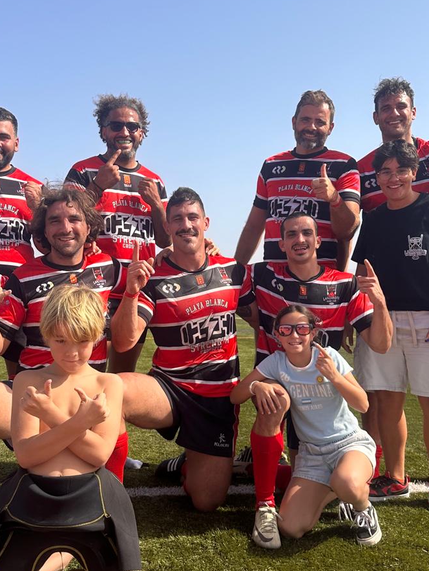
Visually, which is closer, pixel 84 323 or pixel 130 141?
pixel 84 323

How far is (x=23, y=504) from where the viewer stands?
2.18 meters

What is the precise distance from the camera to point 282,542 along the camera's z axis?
3.13 meters

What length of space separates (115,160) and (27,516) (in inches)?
112

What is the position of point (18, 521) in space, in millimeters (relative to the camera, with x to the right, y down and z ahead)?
(-705, 850, 2162)

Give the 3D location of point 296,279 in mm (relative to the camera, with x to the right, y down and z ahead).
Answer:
(493, -37, 3812)

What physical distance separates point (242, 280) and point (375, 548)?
169cm

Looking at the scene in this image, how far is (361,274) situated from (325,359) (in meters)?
1.03

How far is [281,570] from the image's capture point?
279 centimetres

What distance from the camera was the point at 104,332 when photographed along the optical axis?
11.0 ft

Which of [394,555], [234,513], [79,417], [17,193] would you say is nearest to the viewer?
[79,417]

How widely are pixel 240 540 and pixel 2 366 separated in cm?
702

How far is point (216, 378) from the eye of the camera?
12.1 feet

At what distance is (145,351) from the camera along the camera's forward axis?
11056 millimetres

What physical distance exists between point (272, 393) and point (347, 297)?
92cm

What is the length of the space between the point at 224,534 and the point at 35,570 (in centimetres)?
126

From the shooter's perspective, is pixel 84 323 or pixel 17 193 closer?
pixel 84 323

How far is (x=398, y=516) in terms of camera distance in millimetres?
3512

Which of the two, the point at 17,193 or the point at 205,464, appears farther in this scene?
the point at 17,193

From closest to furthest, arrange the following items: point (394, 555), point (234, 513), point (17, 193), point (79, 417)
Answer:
point (79, 417), point (394, 555), point (234, 513), point (17, 193)

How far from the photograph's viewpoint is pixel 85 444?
2.28 meters

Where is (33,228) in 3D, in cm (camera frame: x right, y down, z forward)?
(-105, -33, 354)

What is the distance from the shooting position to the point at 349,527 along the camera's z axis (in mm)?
3339
